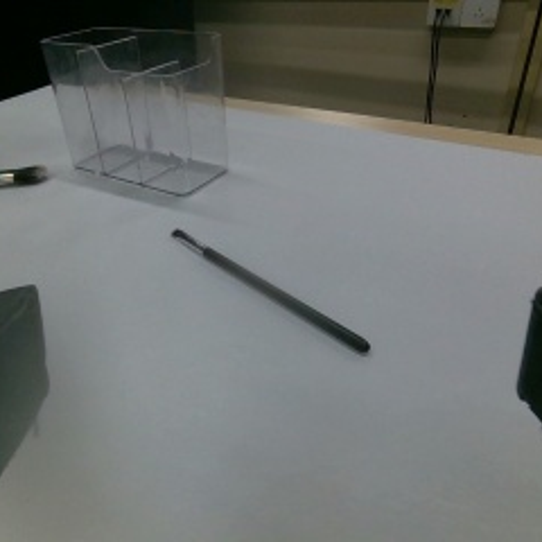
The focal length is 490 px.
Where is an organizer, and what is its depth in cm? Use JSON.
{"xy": [136, 77], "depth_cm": 31.7}
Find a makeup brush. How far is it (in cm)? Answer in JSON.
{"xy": [28, 175], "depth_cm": 38.8}
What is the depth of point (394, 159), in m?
0.384
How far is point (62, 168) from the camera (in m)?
0.417
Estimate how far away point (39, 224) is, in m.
0.334
